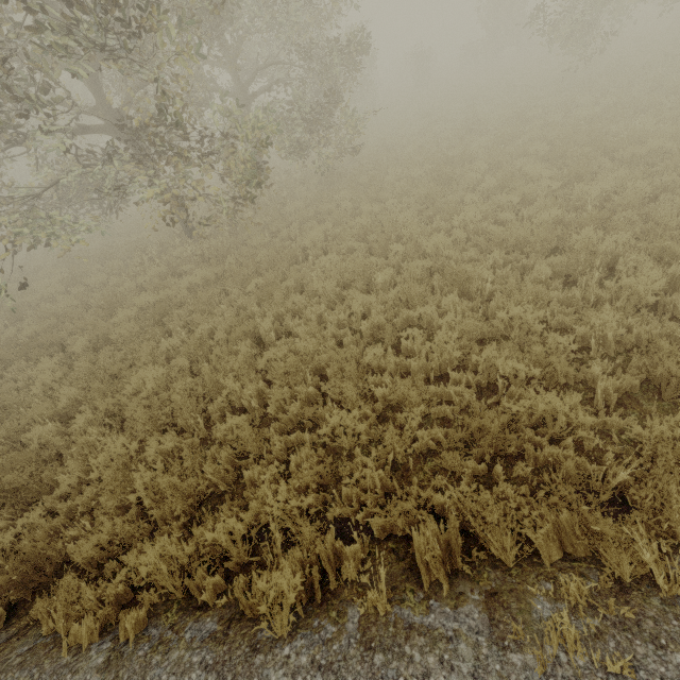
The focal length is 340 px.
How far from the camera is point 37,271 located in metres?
15.1

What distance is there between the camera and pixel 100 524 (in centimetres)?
449

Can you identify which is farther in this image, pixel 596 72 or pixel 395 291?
pixel 596 72

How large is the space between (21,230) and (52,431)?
17.0 ft

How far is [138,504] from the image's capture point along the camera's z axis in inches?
192

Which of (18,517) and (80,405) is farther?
(80,405)

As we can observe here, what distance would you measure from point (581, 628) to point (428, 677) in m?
1.17

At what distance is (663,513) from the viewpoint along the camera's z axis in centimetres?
298

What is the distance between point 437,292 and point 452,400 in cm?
249

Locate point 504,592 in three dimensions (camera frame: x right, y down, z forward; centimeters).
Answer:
(139, 213, 287)

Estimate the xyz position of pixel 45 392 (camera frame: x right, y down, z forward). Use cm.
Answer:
(-690, 123, 796)

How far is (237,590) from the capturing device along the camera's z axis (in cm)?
352

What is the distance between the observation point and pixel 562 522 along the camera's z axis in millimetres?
3123

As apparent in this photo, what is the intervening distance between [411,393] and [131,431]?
460 centimetres

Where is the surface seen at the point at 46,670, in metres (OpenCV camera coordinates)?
(-2.73, 3.07, 3.16)

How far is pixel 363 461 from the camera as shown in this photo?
4008mm

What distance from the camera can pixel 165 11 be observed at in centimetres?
546

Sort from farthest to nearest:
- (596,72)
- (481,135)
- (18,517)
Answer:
(596,72)
(481,135)
(18,517)

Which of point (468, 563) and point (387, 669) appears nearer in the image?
point (387, 669)

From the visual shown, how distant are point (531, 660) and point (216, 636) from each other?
2.61 m

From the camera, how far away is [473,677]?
238 cm

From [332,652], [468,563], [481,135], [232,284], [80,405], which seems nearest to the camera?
[332,652]

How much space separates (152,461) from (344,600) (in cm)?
356
